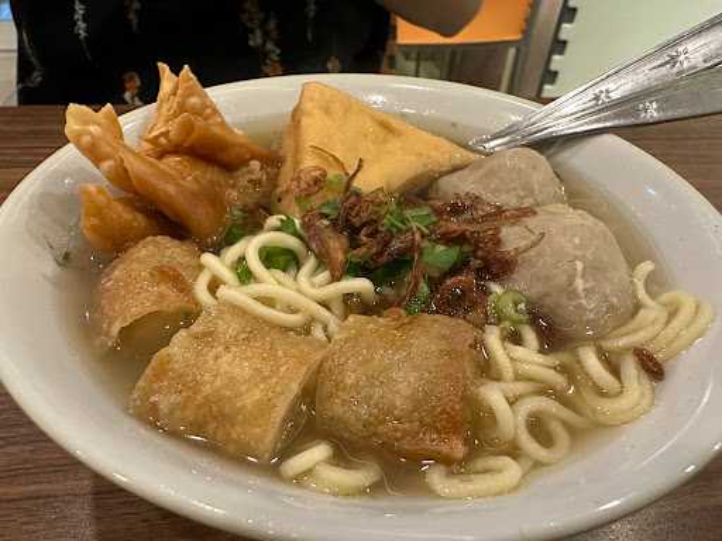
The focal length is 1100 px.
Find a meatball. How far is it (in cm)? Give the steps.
Pixel: (505, 181)
Edge pixels: (432, 185), (559, 181)
Size in the image = sqrt((559 - 432)^2 + (185 - 181)^2) = 127 px
True size: about 3.7 cm
Depth = focal length * true size / size in the image = 1100 * 3.7 / 127 = 32.0 cm
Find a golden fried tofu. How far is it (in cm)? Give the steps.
Pixel: (363, 138)
Edge pixels: (284, 134), (471, 161)
Size in the image = sqrt((471 - 284)^2 + (161 - 134)^2) = 189 px
True size: about 5.7 cm
Depth = focal length * true size / size in the image = 1100 * 5.7 / 189 = 33.2 cm
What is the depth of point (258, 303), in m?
0.290
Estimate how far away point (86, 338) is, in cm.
27.7
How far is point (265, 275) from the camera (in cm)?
29.9
